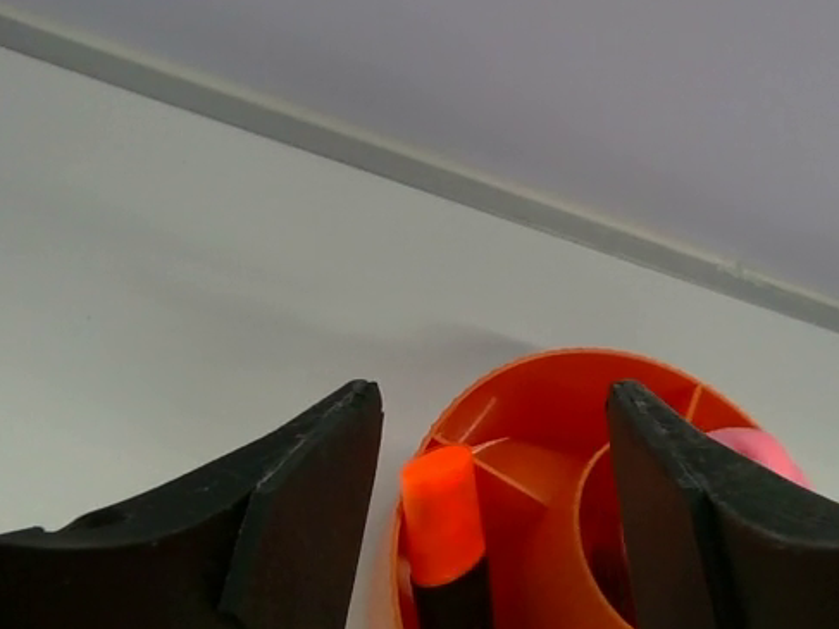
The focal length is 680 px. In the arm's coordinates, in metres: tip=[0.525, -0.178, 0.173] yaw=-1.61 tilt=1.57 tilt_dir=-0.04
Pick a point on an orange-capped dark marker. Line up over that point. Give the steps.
Orange-capped dark marker: pixel (441, 524)
Going straight down, the gripper lands at: (441, 479)
Offset right in the picture ≈ 0.002 m
Offset up in the picture ≈ -0.010 m
Picture right, in the arm's axes = (cos(yaw), sin(yaw)) = (cos(-1.61), sin(-1.61)) = (-0.039, -0.999)
Picture up, in the arm's axes = (-sin(yaw), cos(yaw)) = (0.999, -0.039)
Move = offset right × picture right + offset up × picture up = 0.002 × (-0.039, -0.999) + (-0.010) × (0.999, -0.039) = (-0.010, -0.002) m
New position = tip + move = (0.525, -0.178) + (-0.010, -0.002) = (0.515, -0.180) m
Length of the move = √((-0.010)² + (-0.002)²) = 0.010 m
Lined up before moving (within 0.02 m)? 0.010 < 0.02, so yes
